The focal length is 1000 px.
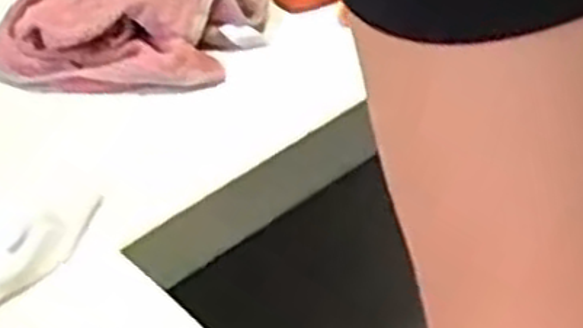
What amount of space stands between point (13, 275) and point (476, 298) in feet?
1.132

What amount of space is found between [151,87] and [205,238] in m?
0.111

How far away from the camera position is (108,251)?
564 mm

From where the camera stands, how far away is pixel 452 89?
230mm

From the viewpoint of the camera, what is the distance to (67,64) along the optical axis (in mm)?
646

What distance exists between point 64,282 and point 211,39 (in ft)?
0.642

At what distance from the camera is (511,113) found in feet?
0.732

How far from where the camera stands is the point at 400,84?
0.244 metres

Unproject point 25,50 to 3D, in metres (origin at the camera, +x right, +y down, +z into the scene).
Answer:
(-0.161, -0.069, 0.646)

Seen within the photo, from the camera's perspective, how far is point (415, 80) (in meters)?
0.238

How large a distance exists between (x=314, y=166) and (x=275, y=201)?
0.034m

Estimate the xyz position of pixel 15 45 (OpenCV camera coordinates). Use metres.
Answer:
(-0.169, -0.073, 0.655)

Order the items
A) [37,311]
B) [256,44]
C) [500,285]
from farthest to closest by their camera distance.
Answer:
1. [256,44]
2. [37,311]
3. [500,285]

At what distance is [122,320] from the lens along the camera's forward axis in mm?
532

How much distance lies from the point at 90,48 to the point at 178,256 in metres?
0.153

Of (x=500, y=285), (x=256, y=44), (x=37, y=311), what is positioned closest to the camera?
(x=500, y=285)

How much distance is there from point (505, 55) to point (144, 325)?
0.350 m

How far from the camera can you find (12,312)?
1.729ft

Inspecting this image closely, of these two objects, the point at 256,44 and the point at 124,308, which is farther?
the point at 256,44

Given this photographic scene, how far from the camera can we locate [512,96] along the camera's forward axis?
221mm

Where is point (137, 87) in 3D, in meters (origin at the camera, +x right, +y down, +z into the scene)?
(-0.094, -0.047, 0.640)

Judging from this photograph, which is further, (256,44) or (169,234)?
(256,44)

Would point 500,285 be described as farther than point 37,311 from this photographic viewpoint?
No
